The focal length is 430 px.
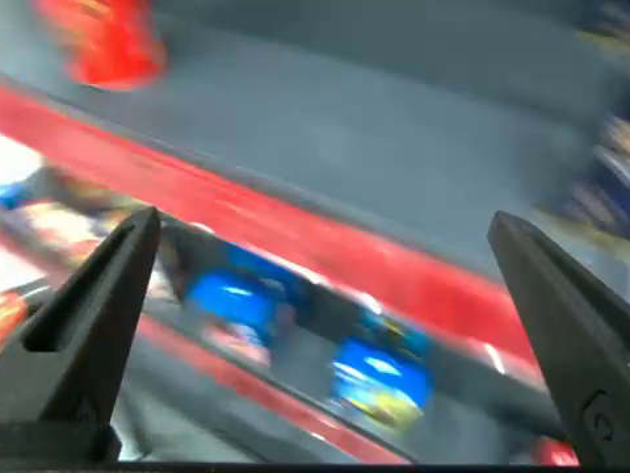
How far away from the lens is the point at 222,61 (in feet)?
1.11

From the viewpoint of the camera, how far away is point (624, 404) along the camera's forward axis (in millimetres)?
75

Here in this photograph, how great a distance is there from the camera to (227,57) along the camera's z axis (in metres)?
0.34

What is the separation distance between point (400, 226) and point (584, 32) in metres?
0.27

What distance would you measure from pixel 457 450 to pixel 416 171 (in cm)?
45.2

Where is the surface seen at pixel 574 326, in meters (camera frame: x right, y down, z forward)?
(0.051, 0.018, 0.088)

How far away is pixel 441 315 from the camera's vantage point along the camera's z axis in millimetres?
246

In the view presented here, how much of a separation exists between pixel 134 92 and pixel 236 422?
0.57 m

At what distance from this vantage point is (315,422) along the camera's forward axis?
1.959 feet

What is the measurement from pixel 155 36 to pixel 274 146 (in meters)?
0.18

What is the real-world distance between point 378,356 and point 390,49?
1.056ft

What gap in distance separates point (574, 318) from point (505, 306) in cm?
14.6

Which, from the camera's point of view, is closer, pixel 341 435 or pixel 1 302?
pixel 341 435

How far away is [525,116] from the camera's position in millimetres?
301

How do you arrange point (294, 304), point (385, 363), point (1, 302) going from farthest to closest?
point (1, 302)
point (294, 304)
point (385, 363)

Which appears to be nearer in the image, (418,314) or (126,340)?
(126,340)

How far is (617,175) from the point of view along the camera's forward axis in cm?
20.7

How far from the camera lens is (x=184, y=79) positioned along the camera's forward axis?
12.77 inches

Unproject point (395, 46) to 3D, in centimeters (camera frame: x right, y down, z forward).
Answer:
(6.5, -15.4, 35.3)

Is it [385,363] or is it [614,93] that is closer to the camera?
[614,93]

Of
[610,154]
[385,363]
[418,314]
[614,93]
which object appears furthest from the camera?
[385,363]

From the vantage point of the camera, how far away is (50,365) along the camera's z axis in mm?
71

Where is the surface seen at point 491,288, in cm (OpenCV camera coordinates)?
(9.0, 2.7, 22.6)
